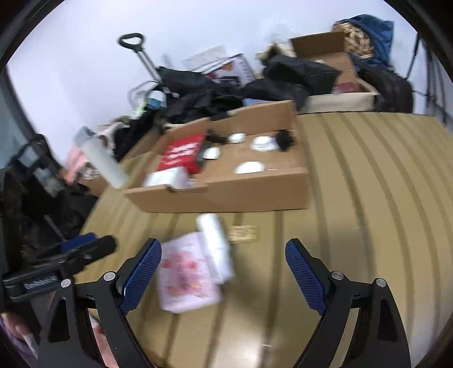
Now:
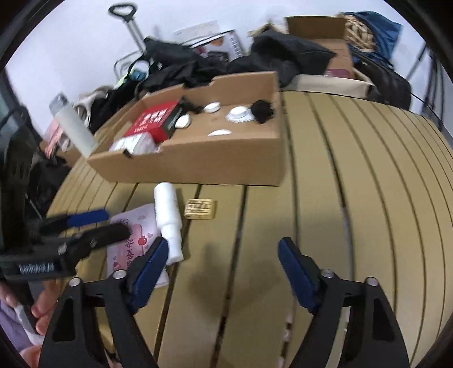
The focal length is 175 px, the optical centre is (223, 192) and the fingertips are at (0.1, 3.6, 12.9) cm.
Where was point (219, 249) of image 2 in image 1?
[263, 267]
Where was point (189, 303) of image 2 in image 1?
[241, 316]
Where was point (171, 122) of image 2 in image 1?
[200, 153]
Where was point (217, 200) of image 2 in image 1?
[258, 226]
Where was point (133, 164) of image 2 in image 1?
[174, 197]
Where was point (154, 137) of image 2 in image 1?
[189, 170]
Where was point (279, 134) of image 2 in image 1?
[304, 168]
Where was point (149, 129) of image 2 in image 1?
[183, 163]
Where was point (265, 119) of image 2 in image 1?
[287, 147]
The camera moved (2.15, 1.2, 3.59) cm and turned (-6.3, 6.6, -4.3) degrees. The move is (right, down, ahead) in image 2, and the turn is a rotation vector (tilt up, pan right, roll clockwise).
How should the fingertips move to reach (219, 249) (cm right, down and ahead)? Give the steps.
In image 1: (263, 267)
Lens distortion: too large to triangulate
Estimated depth: about 16.6 cm
Right of the camera: about -0.4 cm
Down from the camera: about 5.7 cm
Offset = (right, down, depth) - fingertips = (-0.4, 5.7, 16.6) - (0.1, 3.6, 12.9) = (-0.5, 2.1, 3.7) cm
If I closed now, would that point be between the fingertips? no
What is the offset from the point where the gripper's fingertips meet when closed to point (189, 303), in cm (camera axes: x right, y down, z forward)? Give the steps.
In image 1: (241, 316)
Lens distortion: too large to triangulate
Estimated depth: about 13.9 cm
Right of the camera: about -3.2 cm
Down from the camera: about 10.5 cm
Offset = (right, down, depth) - fingertips = (-3.2, 10.5, 13.9) - (0.1, 3.6, 12.9) = (-3.3, 6.9, 1.0) cm
If I closed now, would that point be between the fingertips? no
